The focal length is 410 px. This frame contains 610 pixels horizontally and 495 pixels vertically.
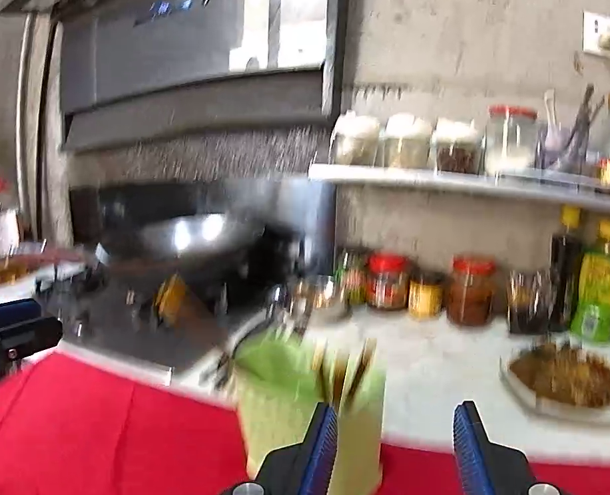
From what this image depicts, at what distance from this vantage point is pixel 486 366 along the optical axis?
1.953 feet

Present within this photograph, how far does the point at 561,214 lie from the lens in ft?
2.20

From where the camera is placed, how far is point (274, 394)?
1.126 feet

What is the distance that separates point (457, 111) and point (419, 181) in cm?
20.1

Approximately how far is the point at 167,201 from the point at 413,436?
0.86 metres

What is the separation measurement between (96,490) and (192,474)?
121mm

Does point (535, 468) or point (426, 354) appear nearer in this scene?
point (535, 468)

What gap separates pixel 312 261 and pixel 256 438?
56.4cm

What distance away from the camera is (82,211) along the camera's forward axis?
1.21 m

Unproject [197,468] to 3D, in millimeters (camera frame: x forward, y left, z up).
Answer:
(407, 133, -240)

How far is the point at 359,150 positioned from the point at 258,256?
370mm

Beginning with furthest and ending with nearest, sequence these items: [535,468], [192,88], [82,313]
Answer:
[192,88]
[82,313]
[535,468]

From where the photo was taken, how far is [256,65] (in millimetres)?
812

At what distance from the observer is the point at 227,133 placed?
935mm

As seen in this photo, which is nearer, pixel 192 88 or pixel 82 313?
pixel 82 313

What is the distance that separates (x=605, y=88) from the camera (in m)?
0.59

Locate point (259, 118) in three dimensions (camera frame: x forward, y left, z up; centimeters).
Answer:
(85.2, 10.5, 27.6)

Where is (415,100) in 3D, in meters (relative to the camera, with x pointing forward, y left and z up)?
(0.757, -0.203, 0.296)

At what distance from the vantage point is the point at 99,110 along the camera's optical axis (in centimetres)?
104.4

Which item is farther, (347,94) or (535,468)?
(347,94)

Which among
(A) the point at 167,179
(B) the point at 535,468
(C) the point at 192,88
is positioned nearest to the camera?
(B) the point at 535,468

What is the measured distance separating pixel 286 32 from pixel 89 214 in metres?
0.83

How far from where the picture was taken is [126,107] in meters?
1.00
